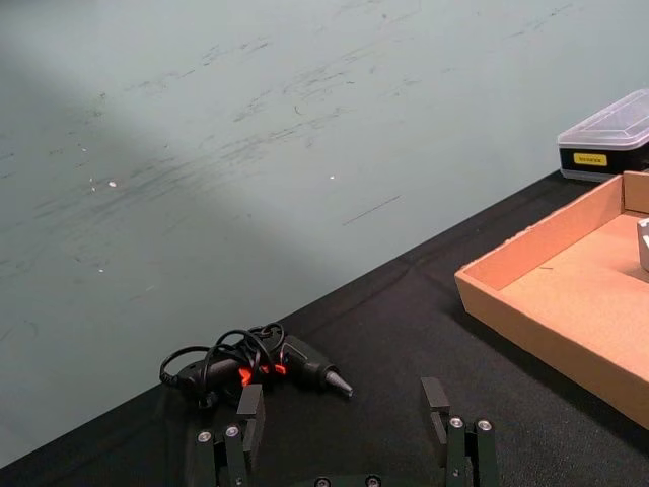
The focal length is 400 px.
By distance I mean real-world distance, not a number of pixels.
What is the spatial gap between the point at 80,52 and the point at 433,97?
0.55 metres

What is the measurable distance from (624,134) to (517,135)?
1.287 ft

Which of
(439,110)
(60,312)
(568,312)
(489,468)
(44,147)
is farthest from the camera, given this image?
(439,110)

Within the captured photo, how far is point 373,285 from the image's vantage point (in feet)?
1.39

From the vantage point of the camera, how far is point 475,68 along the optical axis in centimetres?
71.4

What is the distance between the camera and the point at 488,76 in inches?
28.61

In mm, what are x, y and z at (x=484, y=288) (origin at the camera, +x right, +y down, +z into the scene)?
(117, 38, 294)

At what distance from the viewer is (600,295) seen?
0.30m

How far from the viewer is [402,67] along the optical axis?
67.3cm

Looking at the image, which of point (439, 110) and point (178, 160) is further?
point (439, 110)

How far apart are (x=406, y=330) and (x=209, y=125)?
441 mm

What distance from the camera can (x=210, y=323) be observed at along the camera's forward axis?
704mm

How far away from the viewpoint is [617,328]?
10.49 inches

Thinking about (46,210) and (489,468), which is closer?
(489,468)

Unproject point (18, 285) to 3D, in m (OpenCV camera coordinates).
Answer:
(-0.461, 0.072, 0.594)

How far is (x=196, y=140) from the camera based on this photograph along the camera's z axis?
0.61m

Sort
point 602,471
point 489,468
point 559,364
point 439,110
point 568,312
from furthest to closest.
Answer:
point 439,110 → point 568,312 → point 559,364 → point 602,471 → point 489,468

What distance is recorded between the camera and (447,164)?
0.76 metres

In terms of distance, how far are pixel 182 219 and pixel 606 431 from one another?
1.920ft

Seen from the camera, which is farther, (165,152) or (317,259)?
(317,259)

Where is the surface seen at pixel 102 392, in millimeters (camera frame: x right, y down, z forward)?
(-384, 266, 682)

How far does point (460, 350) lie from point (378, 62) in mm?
519

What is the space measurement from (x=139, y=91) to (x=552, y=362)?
0.59 m
